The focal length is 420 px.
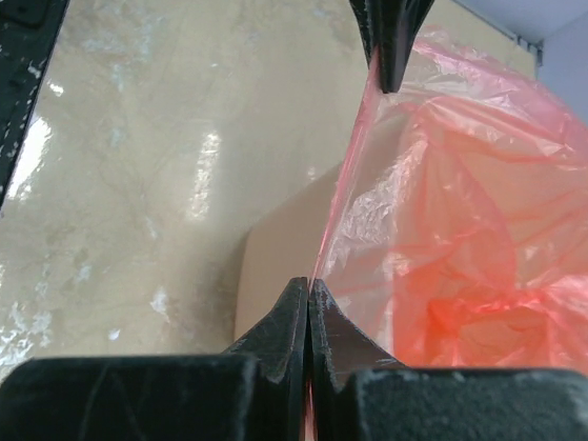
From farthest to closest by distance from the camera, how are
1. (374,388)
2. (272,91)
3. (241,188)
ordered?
(272,91) → (241,188) → (374,388)

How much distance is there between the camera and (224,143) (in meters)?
0.449

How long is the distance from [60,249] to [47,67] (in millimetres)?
168

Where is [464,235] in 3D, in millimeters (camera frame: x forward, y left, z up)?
(269, -113, -10)

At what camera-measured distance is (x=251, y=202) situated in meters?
0.450

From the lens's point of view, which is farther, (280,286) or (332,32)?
(332,32)

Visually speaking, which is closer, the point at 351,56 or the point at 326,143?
the point at 326,143

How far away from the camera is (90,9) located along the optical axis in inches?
16.41

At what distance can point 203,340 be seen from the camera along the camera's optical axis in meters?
0.398

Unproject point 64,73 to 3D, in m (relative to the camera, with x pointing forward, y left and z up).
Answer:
(0.394, 0.211, 0.136)

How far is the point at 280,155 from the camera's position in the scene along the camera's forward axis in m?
0.477

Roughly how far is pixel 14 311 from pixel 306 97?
37.0 centimetres

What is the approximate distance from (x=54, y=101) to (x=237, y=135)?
0.565 ft

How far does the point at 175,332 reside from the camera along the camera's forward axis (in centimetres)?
38.9

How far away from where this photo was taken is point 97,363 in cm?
3.4

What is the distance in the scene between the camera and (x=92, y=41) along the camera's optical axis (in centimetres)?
41.1

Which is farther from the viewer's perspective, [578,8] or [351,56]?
[578,8]

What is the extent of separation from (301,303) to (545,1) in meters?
0.851

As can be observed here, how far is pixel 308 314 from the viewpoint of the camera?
4.25 inches

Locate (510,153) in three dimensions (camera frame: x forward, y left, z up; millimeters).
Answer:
(238, -127, 40)

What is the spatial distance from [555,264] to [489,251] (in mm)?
47

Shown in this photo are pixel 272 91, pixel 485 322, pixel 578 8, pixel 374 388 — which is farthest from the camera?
pixel 578 8

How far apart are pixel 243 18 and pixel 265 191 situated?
0.680 ft
